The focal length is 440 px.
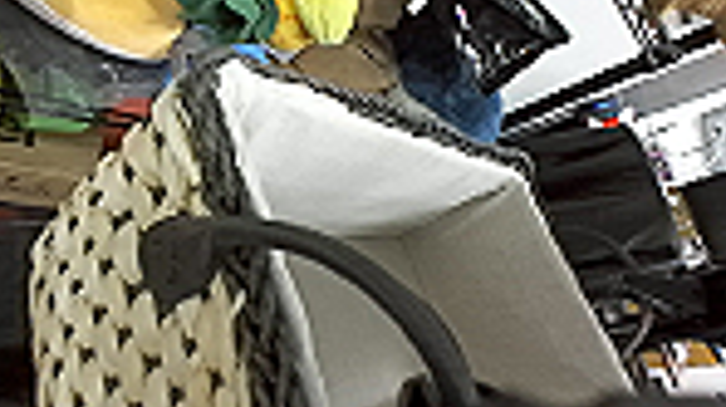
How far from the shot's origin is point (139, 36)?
36.2 cm

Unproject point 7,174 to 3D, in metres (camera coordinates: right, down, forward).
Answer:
(-0.458, -0.038, 0.557)

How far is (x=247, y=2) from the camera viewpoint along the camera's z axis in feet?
1.049

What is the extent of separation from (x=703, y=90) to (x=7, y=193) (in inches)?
85.36

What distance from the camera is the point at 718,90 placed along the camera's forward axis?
1.691 metres

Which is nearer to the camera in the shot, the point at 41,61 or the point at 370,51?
the point at 41,61

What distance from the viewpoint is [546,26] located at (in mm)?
507

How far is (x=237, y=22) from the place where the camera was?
1.122 feet

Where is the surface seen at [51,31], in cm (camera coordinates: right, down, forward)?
(-26.3, -14.5, 36.7)

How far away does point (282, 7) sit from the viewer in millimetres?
359

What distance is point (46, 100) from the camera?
14.22 inches

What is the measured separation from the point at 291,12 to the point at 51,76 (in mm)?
210

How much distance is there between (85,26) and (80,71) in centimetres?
5.4

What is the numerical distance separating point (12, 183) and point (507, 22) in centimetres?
66.1

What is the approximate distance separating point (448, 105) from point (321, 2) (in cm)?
28.0

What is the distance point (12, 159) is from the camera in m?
0.542

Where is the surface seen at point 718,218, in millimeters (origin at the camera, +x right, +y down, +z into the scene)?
(1386, 58, 1722)

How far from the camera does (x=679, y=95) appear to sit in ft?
5.769

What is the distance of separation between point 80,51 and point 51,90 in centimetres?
4.4

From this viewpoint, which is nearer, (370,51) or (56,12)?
(56,12)
